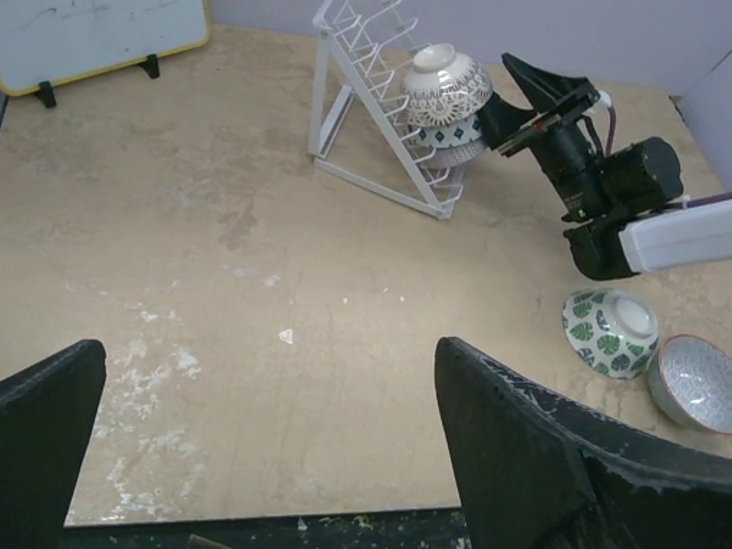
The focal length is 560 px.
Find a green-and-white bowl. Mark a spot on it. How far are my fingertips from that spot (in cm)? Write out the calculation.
Where the fingertips would meet: at (268, 349), depth ≈ 14.8 cm
Green-and-white bowl: at (610, 326), depth ≈ 65.6 cm
Forward = object depth - fingertip depth = 65.6 - 14.8 = 50.8 cm
Right of the fingertips ≈ 37.6 cm
Down from the fingertips ≈ 5.8 cm
Total distance = √(forward² + right² + down²) = √(50.8² + 37.6² + 5.8²) = 63.5 cm
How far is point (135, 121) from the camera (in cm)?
72.1
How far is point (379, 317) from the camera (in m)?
0.646
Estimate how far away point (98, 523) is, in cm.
47.5
